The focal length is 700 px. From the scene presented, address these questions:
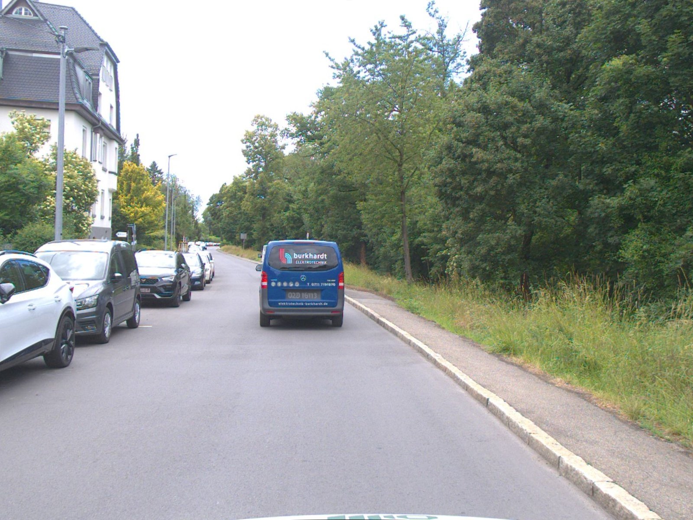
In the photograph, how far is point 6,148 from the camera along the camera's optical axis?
1133 inches

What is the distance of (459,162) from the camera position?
70.4ft

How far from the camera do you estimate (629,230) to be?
18.6 m

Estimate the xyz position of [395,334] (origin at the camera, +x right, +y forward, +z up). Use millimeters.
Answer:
(920, 13216, -1338)

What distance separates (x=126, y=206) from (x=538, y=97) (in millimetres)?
56874

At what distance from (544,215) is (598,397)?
13.3 m

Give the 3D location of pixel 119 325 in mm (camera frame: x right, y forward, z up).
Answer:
(-4207, 12982, -1151)

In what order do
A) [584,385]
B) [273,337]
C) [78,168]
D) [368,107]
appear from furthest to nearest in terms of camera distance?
[368,107]
[78,168]
[273,337]
[584,385]

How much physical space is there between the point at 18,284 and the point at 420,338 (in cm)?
634

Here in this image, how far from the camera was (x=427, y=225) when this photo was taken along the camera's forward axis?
41.7 meters

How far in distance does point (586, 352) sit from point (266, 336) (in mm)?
5156

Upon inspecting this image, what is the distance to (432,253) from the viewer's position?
41.0 metres

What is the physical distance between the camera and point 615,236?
19.7 meters

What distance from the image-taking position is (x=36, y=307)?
8.58 metres

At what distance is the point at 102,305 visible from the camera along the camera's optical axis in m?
12.3

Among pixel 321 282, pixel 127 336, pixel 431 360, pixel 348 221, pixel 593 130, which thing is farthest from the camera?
pixel 348 221

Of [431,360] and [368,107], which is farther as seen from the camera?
[368,107]

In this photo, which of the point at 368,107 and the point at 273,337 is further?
the point at 368,107

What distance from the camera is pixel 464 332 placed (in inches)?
556

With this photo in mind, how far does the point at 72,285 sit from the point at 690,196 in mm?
14723

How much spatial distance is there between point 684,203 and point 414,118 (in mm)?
18569

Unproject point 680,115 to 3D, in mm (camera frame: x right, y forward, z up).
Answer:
(9559, 19980, 3930)

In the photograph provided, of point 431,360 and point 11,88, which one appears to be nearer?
point 431,360
